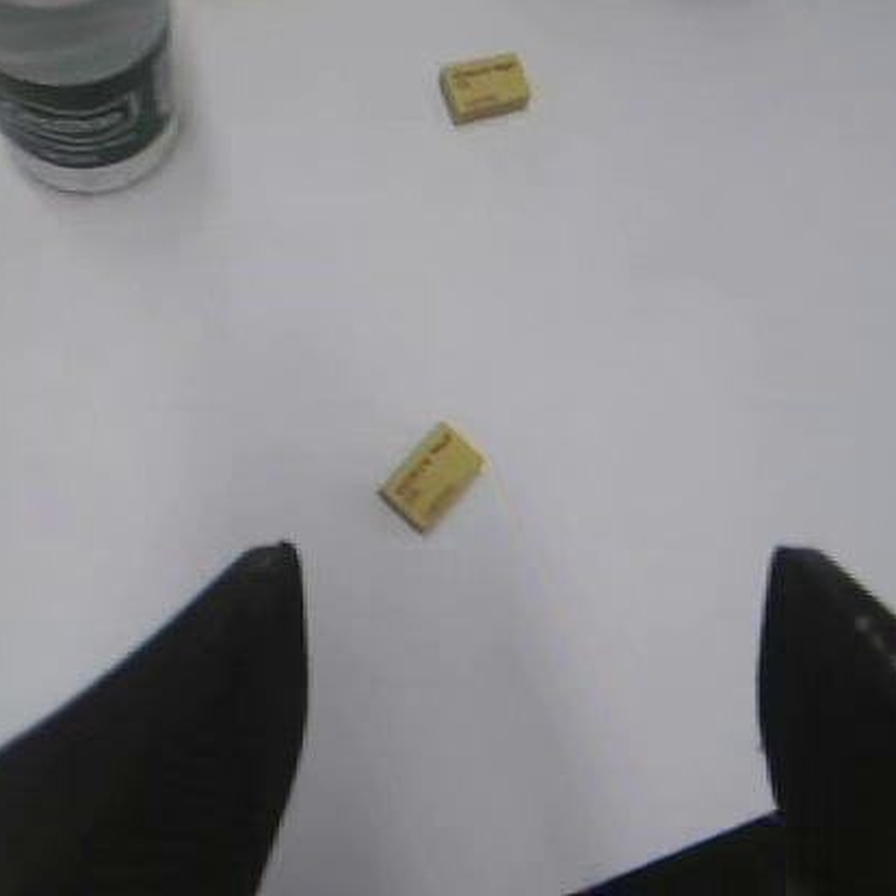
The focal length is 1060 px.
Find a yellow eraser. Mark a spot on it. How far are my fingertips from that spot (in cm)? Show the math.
Where the fingertips would meet: pixel (533, 628), depth ≈ 12.0 cm
Yellow eraser: pixel (444, 464), depth ≈ 32.5 cm
Ahead = object depth − fingertip depth = 32.5 − 12.0 = 20.5 cm
Right of the fingertips ≈ -2.3 cm
Down from the fingertips ≈ 0.5 cm
Distance = √(ahead² + right² + down²) = √(20.5² + (-2.3)² + 0.5²) = 20.6 cm
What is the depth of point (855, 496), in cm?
35.6
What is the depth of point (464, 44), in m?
0.374
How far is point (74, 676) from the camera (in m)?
0.296
